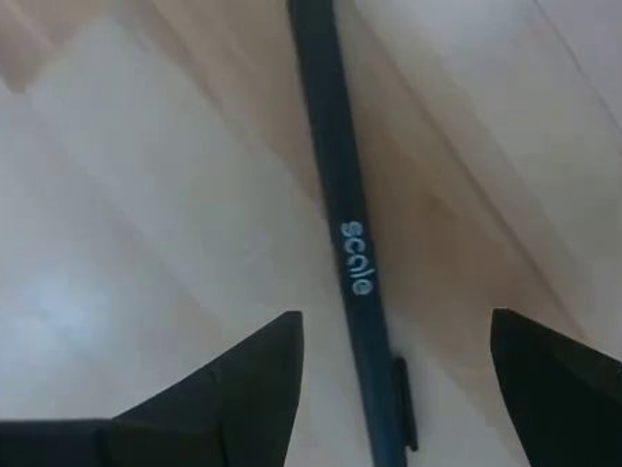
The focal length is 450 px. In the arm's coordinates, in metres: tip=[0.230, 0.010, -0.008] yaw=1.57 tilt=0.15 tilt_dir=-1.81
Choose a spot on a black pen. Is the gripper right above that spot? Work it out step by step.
Black pen: pixel (351, 260)
Going straight down, the gripper lands at: (399, 312)
Gap right in the image ≈ -0.012 m
Gap up in the image ≈ 0.016 m
Image right, in the arm's axes = (cos(yaw), sin(yaw)) = (cos(1.57), sin(1.57)) = (0.001, 1.000)
Image up, in the arm's axes = (-sin(yaw), cos(yaw)) = (-1.000, 0.001)
Move = gap right · image right + gap up · image up = -0.012 · (0.001, 1.000) + 0.016 · (-1.000, 0.001) = (-0.016, -0.012) m
Target = tip + move = (0.230, 0.010) + (-0.016, -0.012) = (0.214, -0.002) m
Length of the move = √((-0.016)² + (-0.012)²) = 0.02000 m
Lined up (within 0.02 m)? 0.02000 ≥ 0.02, so no
